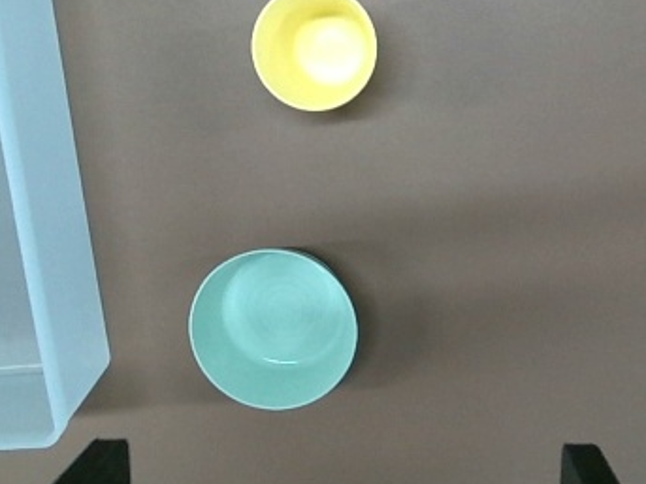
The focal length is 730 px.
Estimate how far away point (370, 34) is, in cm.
45.4
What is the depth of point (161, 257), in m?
0.56
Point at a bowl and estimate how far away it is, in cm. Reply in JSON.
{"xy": [270, 317], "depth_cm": 56.4}
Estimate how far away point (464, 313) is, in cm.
55.7
